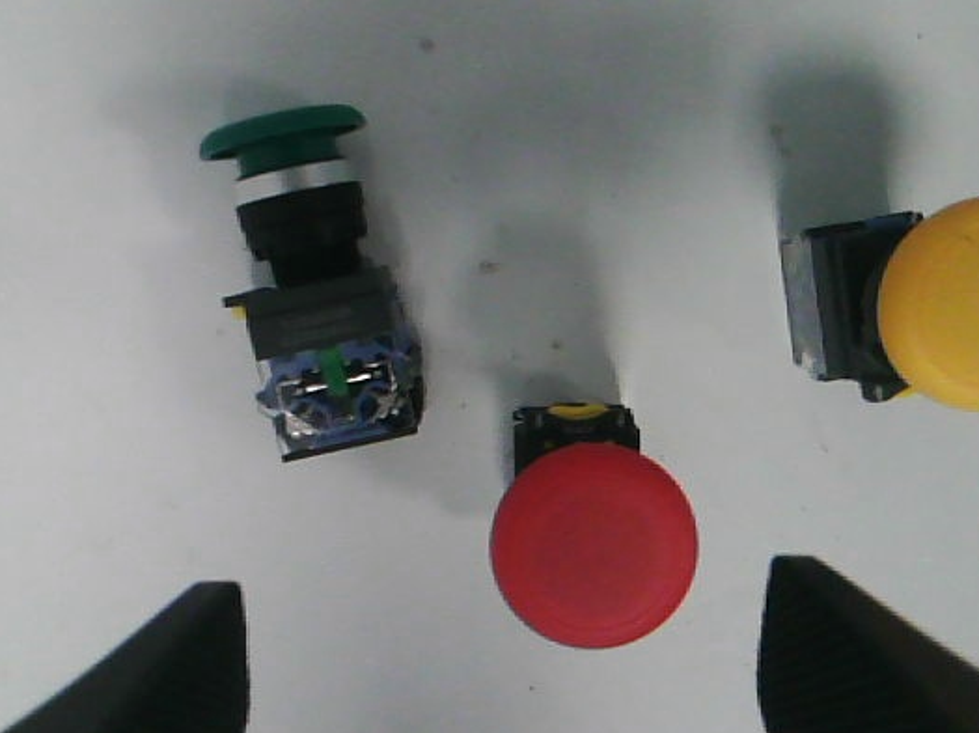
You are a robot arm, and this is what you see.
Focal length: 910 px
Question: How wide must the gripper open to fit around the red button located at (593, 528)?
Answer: Approximately 0.04 m

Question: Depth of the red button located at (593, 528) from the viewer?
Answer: Approximately 0.17 m

